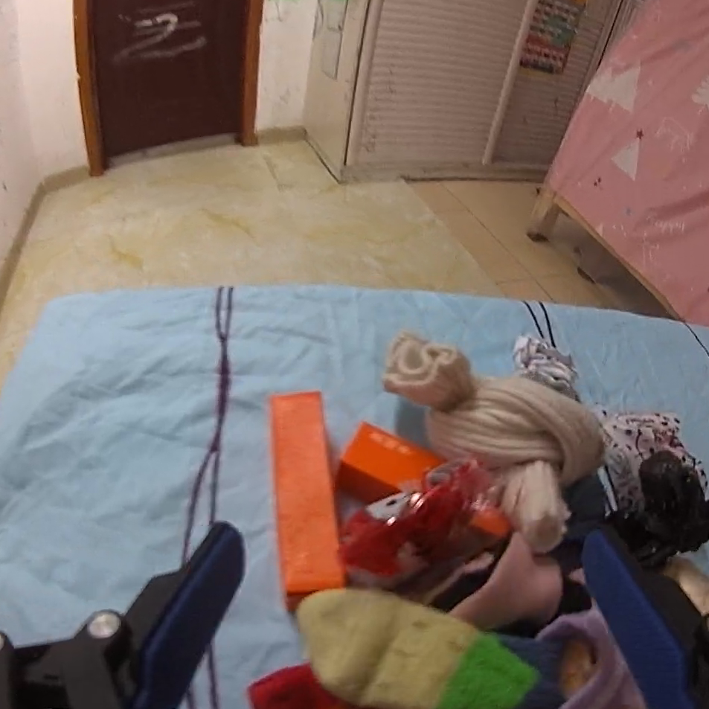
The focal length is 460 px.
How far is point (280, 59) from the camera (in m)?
1.69
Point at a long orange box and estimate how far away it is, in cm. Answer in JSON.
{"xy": [303, 495], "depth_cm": 17.3}
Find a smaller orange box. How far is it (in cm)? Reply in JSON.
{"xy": [382, 464], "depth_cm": 18.9}
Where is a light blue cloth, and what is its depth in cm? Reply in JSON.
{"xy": [72, 512], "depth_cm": 16.4}
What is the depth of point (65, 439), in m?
0.18
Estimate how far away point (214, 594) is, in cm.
9.0
